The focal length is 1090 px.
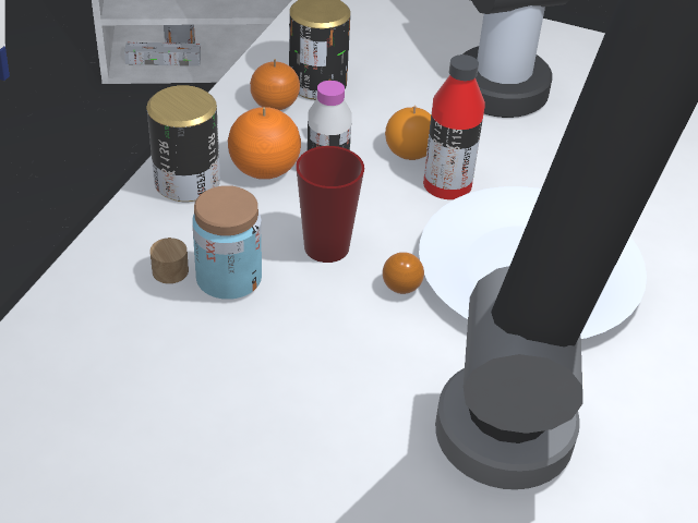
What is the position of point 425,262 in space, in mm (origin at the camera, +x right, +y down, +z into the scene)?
(80, 1, 1134)

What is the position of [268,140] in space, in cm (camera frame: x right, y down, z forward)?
(-8.8, -13.3, 119.6)

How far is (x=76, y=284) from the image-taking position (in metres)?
1.112

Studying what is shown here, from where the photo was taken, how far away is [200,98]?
1170mm

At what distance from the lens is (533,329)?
0.850 metres

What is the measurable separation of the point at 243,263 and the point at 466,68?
0.311 m

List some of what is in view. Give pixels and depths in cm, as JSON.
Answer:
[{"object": "bottle", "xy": [455, 131], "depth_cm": 117.3}, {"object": "cup", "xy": [328, 203], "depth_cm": 108.6}, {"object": "cylinder", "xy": [169, 260], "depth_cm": 110.0}, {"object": "can", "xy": [319, 43], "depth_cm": 130.8}]

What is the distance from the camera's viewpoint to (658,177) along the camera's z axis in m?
0.755

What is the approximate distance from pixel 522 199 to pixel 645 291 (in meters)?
0.172

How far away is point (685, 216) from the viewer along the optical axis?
48.67 inches

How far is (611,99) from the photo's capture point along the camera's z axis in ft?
2.328

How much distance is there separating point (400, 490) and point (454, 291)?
243 mm

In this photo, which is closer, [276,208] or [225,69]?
[276,208]

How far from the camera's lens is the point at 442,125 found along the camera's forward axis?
1175 mm

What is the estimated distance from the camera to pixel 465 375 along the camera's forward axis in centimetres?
88.7

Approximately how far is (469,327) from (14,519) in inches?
16.21

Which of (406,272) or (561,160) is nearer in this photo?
(561,160)

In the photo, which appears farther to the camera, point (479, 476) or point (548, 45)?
point (548, 45)
